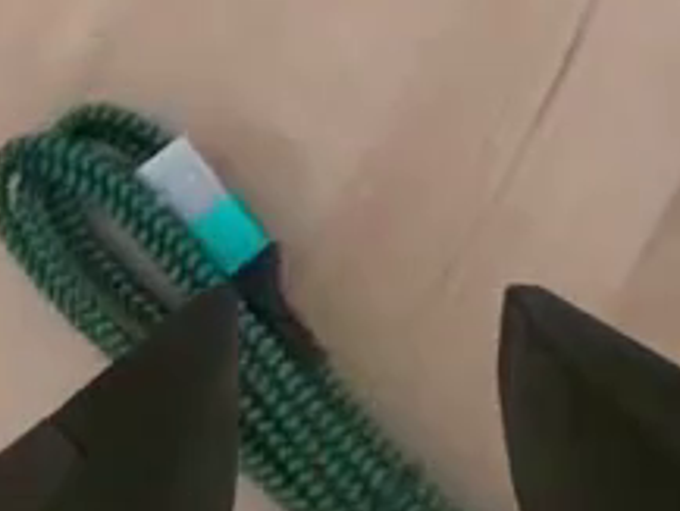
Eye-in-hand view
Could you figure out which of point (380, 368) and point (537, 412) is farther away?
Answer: point (380, 368)
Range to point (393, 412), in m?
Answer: 0.170
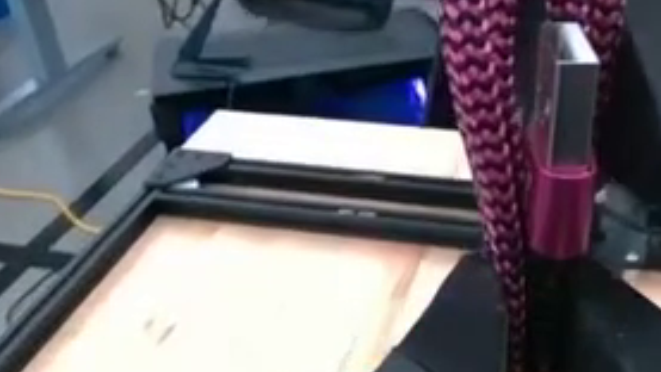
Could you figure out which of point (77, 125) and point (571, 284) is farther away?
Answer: point (77, 125)
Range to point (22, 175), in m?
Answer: 2.561
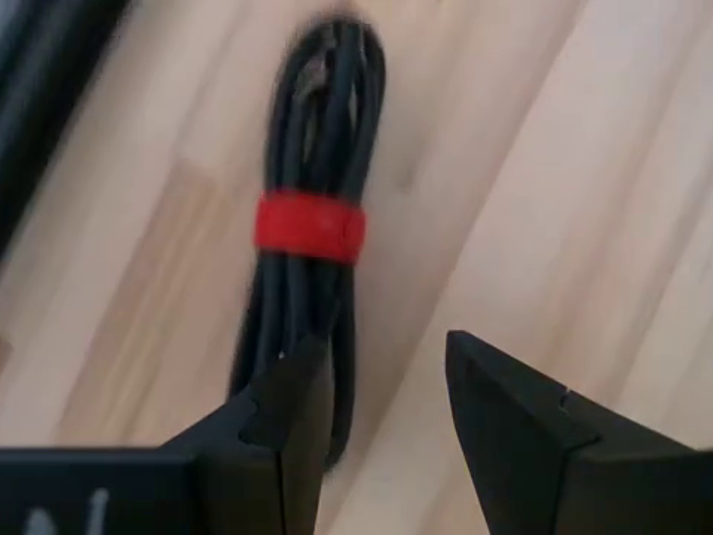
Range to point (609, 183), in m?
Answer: 0.132
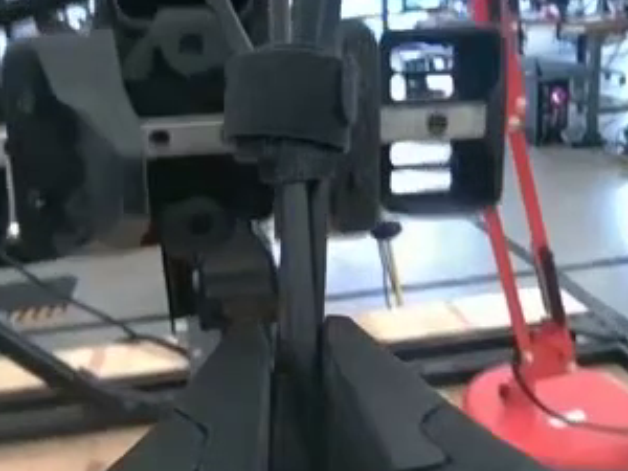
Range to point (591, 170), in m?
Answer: 4.513
